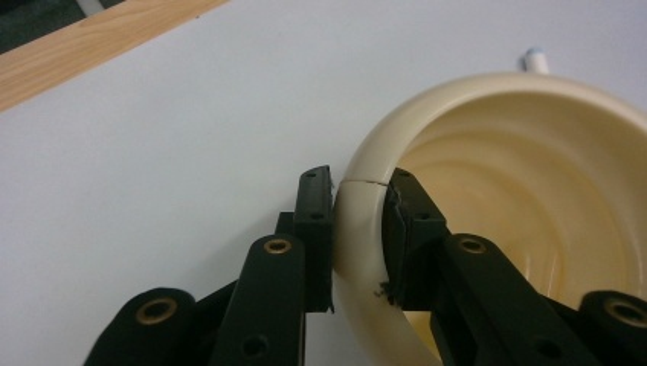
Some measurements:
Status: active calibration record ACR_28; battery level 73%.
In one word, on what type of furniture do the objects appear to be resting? Table
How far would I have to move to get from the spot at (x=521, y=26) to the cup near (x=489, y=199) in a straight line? About 183 millimetres.
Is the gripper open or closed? Closed on a rim
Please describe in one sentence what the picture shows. A black two-fingered gripper has its fingers on either side of the rim of a round, cream-coloured container, which rests on a white surface with a wooden edge visible in the corner.
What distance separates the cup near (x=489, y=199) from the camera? The cup near (x=489, y=199) sits about 160 millimetres away.
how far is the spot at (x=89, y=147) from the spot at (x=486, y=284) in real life Roughly 245 millimetres.
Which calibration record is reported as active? The active calibration record is ACR_28.
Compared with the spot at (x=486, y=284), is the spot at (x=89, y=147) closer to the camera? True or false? False
